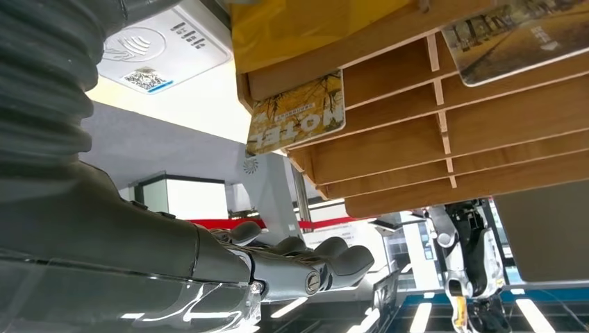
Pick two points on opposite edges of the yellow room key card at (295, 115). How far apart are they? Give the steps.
Real size: about 5.5 cm
Opposite edges: (249, 132), (343, 98)
Apparent size = sqrt((343 - 249)^2 + (132 - 98)^2) = 100 px
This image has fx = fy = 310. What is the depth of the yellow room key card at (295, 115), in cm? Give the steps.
Depth = focal length * real size / apparent size = 310 * 5.5 / 100 = 17.1 cm
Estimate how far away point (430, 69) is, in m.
0.16
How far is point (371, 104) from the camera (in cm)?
19.9
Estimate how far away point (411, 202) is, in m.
0.28
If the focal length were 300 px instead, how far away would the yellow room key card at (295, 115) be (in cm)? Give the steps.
Depth = focal length * real size / apparent size = 300 * 5.5 / 100 = 16.5 cm
